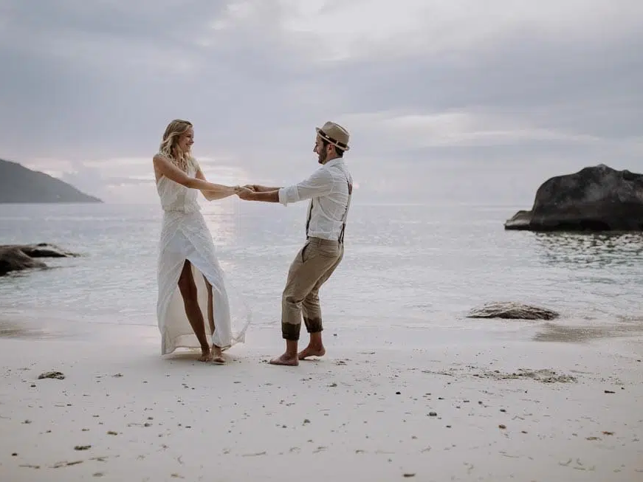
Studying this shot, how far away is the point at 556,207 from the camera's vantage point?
4199 cm

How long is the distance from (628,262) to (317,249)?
1820 centimetres

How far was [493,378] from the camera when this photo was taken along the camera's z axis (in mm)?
5567

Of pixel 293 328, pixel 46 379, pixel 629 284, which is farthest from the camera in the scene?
pixel 629 284

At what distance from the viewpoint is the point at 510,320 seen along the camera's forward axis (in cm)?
991

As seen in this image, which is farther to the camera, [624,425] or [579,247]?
[579,247]

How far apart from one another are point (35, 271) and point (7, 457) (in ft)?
53.1

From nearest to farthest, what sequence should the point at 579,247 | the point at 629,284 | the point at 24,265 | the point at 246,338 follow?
the point at 246,338 < the point at 629,284 < the point at 24,265 < the point at 579,247

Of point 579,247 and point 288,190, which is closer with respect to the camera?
point 288,190

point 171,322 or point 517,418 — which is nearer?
point 517,418

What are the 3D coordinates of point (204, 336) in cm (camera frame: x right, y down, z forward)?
(-116, 95, 611)

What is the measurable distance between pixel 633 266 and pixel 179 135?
57.4 feet

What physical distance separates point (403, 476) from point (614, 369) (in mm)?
3766

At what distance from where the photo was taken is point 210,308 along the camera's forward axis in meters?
6.18

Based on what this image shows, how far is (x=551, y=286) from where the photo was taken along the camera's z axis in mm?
15417

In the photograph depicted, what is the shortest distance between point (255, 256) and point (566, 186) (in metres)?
24.7

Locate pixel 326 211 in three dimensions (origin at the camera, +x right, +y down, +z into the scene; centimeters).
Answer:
(5, -28, 591)

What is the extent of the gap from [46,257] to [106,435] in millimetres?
21892

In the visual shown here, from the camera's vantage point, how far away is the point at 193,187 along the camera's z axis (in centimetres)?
593

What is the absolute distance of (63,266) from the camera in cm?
2036

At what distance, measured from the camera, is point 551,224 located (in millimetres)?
42425

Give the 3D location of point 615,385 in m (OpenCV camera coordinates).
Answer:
(2.53, 1.24, 5.28)

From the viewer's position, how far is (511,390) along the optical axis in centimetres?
497
